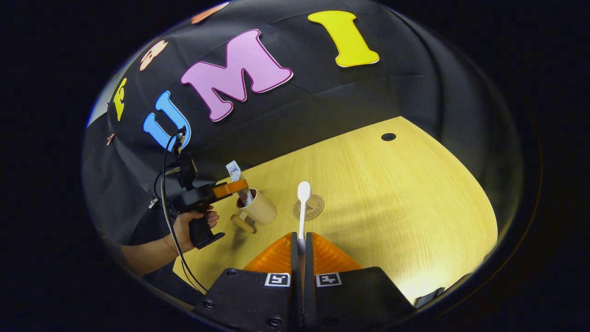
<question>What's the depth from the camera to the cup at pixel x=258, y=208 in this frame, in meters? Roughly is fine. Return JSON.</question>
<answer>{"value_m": 0.35}</answer>
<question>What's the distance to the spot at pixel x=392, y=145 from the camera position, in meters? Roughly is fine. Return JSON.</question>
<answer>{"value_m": 0.38}</answer>
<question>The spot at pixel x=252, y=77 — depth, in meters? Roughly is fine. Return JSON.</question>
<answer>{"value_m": 0.38}</answer>
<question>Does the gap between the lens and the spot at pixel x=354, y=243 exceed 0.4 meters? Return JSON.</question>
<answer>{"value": false}</answer>
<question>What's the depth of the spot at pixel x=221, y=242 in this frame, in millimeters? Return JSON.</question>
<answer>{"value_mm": 386}</answer>
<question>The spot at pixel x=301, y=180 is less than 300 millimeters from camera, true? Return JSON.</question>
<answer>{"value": false}</answer>
